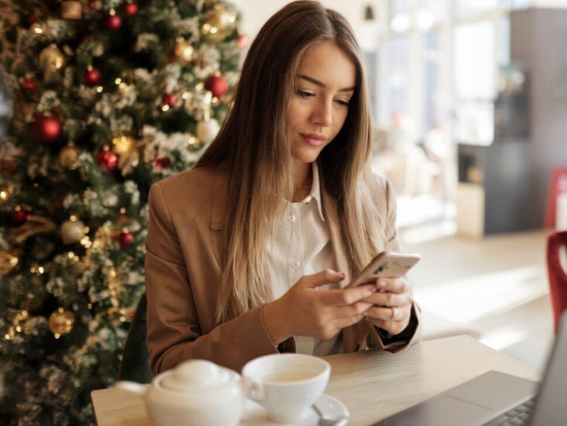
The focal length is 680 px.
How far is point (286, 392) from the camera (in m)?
0.922
